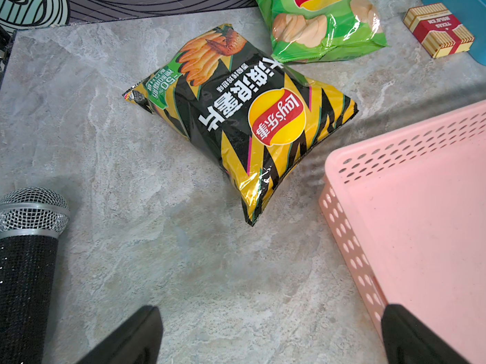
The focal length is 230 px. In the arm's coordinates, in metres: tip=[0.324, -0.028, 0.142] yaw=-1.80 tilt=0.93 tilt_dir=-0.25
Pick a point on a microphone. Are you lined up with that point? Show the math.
Microphone: pixel (31, 212)
Going straight down, the gripper lands at: (268, 311)
Error right in the image ~ -0.199 m
Error up in the image ~ 0.070 m
Image right, in the arm's axes = (cos(yaw), sin(yaw)) = (cos(-1.80), sin(-1.80)) = (-0.227, -0.974)
Image up, in the arm's axes = (-sin(yaw), cos(yaw)) = (0.974, -0.227)
Move = error right * image right + error up * image up = -0.199 * (-0.227, -0.974) + 0.070 * (0.974, -0.227) = (0.113, 0.178) m
Target = tip + move = (0.324, -0.028) + (0.113, 0.178) = (0.437, 0.150) m
Distance to move = sqrt(0.113**2 + 0.178**2) = 0.211 m
Lined up (within 0.02 m)? 0.211 >= 0.02, so no
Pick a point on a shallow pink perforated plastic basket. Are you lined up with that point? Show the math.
Shallow pink perforated plastic basket: pixel (462, 203)
Going straight down, the gripper lands at: (268, 311)
Error right in the image ~ 0.223 m
Error up in the image ~ 0.102 m
Image right, in the arm's axes = (cos(yaw), sin(yaw)) = (cos(-1.80), sin(-1.80)) = (-0.227, -0.974)
Image up, in the arm's axes = (-sin(yaw), cos(yaw)) = (0.974, -0.227)
Move = error right * image right + error up * image up = 0.223 * (-0.227, -0.974) + 0.102 * (0.974, -0.227) = (0.049, -0.240) m
Target = tip + move = (0.324, -0.028) + (0.049, -0.240) = (0.373, -0.268) m
Distance to move = sqrt(0.049**2 + (-0.240)**2) = 0.245 m
Lined up (within 0.02 m)? 0.245 >= 0.02, so no
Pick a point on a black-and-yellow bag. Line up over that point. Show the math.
Black-and-yellow bag: pixel (253, 113)
Going straight down, the gripper lands at: (268, 311)
Error right in the image ~ -0.016 m
Error up in the image ~ 0.161 m
Image right, in the arm's axes = (cos(yaw), sin(yaw)) = (cos(-1.80), sin(-1.80)) = (-0.227, -0.974)
Image up, in the arm's axes = (-sin(yaw), cos(yaw)) = (0.974, -0.227)
Move = error right * image right + error up * image up = -0.016 * (-0.227, -0.974) + 0.161 * (0.974, -0.227) = (0.160, -0.021) m
Target = tip + move = (0.324, -0.028) + (0.160, -0.021) = (0.484, -0.049) m
Distance to move = sqrt(0.160**2 + (-0.021)**2) = 0.161 m
Already lined up (within 0.02 m)? 0.161 >= 0.02, so no
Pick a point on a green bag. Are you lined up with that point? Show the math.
Green bag: pixel (322, 19)
Going straight down, the gripper lands at: (268, 311)
Error right in the image ~ 0.065 m
Error up in the image ~ 0.305 m
Image right, in the arm's axes = (cos(yaw), sin(yaw)) = (cos(-1.80), sin(-1.80)) = (-0.227, -0.974)
Image up, in the arm's axes = (-sin(yaw), cos(yaw)) = (0.974, -0.227)
Move = error right * image right + error up * image up = 0.065 * (-0.227, -0.974) + 0.305 * (0.974, -0.227) = (0.282, -0.133) m
Target = tip + move = (0.324, -0.028) + (0.282, -0.133) = (0.606, -0.161) m
Distance to move = sqrt(0.282**2 + (-0.133)**2) = 0.312 m
Lined up (within 0.02 m)? 0.312 >= 0.02, so no
